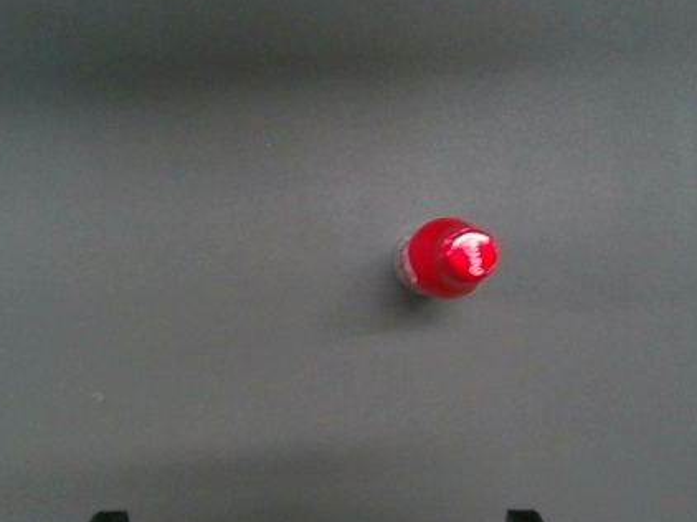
> the red bottle, width
Measure in centimetres. Just the number.
5.2
> Guess how far the red bottle is from the lens. Measure in centimetres. Just the number.
36.0
